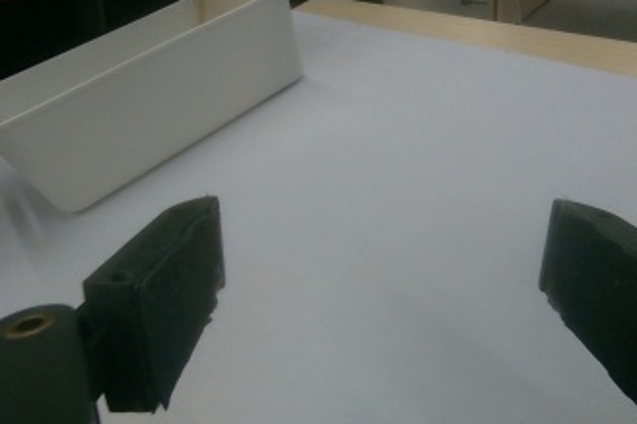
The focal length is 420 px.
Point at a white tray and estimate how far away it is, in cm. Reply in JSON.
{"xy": [88, 117], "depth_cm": 32.3}
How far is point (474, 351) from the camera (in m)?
0.208
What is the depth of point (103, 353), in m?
0.064
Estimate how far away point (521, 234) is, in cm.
25.2
